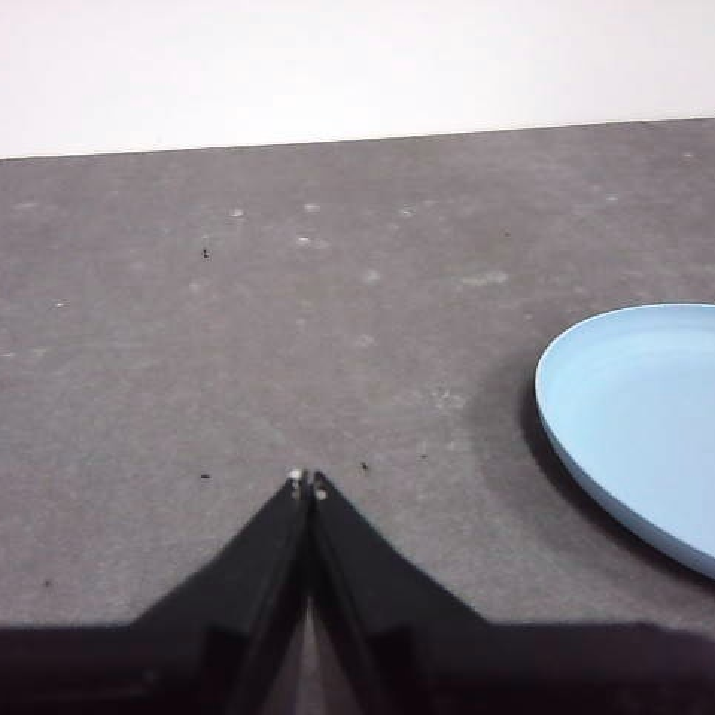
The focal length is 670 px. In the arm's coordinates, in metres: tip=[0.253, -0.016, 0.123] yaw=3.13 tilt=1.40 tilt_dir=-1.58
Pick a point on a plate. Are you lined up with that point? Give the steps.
Plate: pixel (656, 393)
Going straight down, the gripper lands: below the image
Offset right in the image: about 0.177 m
Offset up in the image: about 0.189 m
Image right, in the arm's axes = (cos(yaw), sin(yaw)) = (cos(3.13), sin(3.13)) = (-1.000, 0.012)
Image up, in the arm's axes = (-sin(yaw), cos(yaw)) = (-0.012, -1.000)
Move = offset right * image right + offset up * image up = 0.177 * (-1.000, 0.012) + 0.189 * (-0.012, -1.000) = (-0.179, -0.187) m
Target = tip + move = (0.253, -0.016) + (-0.179, -0.187) = (0.074, -0.203) m
Length of the move = sqrt((-0.179)^2 + (-0.187)^2) = 0.259 m
Lined up (within 0.02 m)? 0.259 >= 0.02, so no
